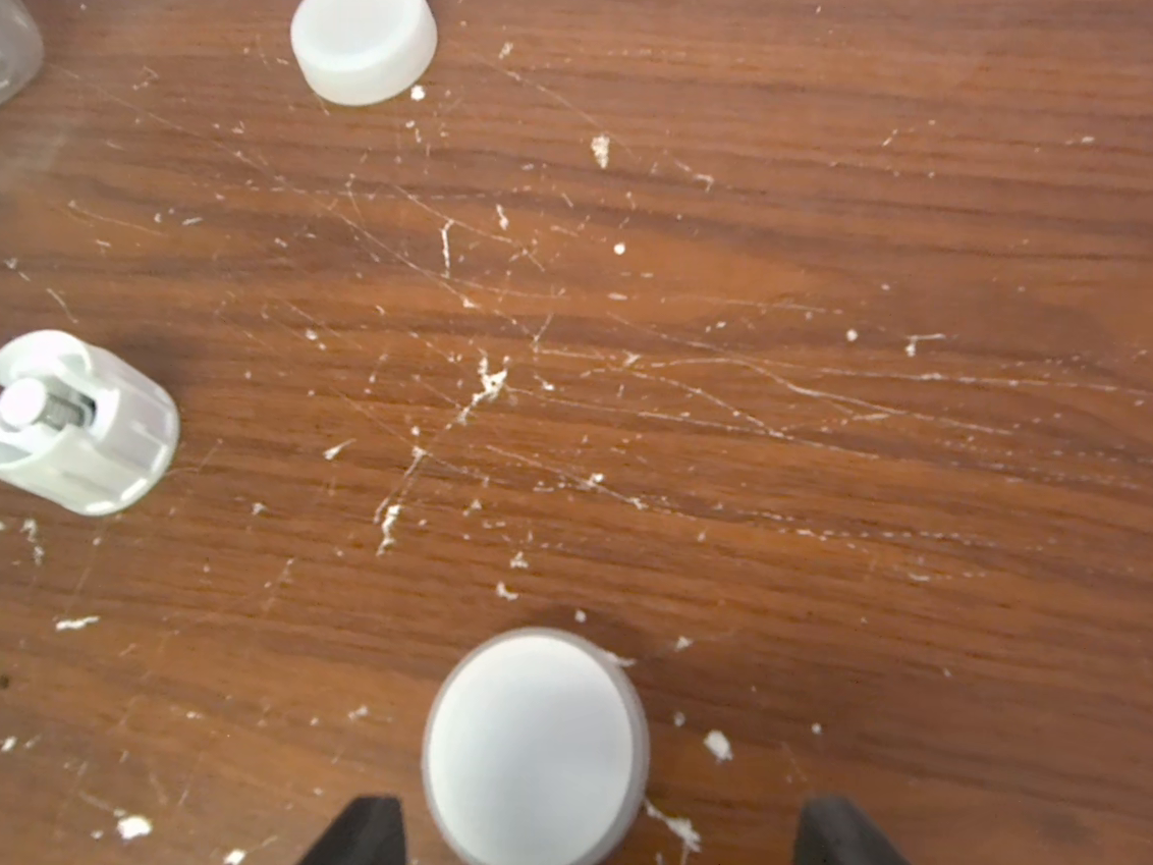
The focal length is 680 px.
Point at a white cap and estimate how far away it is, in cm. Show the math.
Pixel: (362, 24)
Endpoints: (301, 67), (427, 4)
Span in pixels = √((427 - 301)² + (67 - 4)²) = 141 px
Real span ≈ 4.1 cm
Depth = focal length · real span / span in pixels = 680 · 4.1 / 141 = 19.8 cm
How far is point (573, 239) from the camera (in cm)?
17.8
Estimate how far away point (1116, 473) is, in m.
0.141
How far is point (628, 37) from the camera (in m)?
0.204
